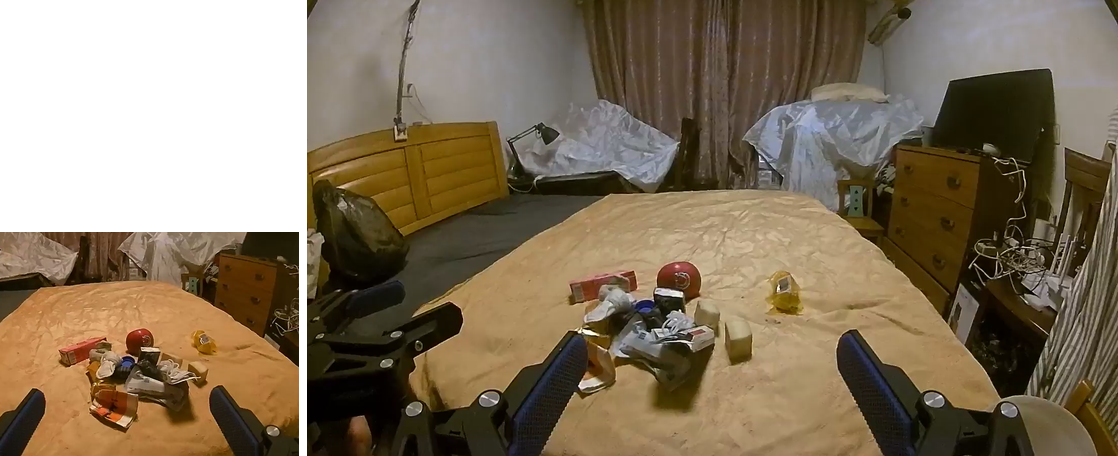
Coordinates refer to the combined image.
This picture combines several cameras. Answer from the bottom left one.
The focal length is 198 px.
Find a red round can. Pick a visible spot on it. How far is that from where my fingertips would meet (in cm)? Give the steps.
Where the fingertips would meet: pixel (127, 387), depth ≈ 13.1 cm
Red round can: pixel (139, 340), depth ≈ 51.0 cm
Ahead = object depth − fingertip depth = 51.0 − 13.1 = 37.9 cm
Right of the fingertips ≈ 2.9 cm
Down from the fingertips ≈ -2.3 cm
Total distance = √(ahead² + right² + down²) = √(37.9² + 2.9² + (-2.3)²) = 38.1 cm
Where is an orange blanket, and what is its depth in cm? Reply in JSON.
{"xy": [94, 316], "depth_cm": 82.0}
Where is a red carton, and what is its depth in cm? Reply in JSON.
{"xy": [81, 350], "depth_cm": 49.9}
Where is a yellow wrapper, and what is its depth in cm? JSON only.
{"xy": [203, 342], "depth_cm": 52.7}
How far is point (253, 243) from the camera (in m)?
1.485
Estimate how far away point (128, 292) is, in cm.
119.6
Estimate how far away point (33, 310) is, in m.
0.907
